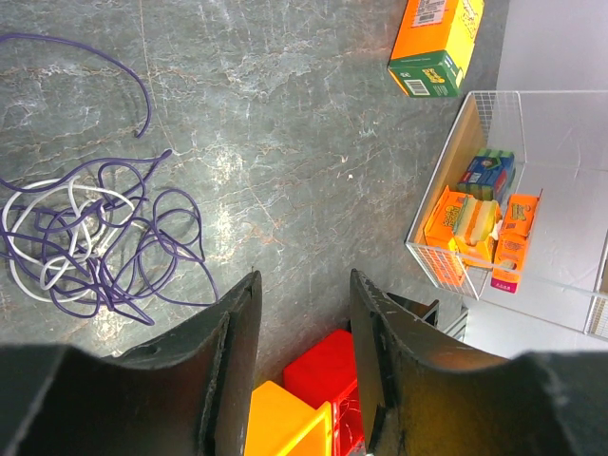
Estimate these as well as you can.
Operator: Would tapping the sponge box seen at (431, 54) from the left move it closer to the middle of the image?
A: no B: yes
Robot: A: no
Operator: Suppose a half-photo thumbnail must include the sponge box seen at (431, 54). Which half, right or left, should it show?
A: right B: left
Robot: A: right
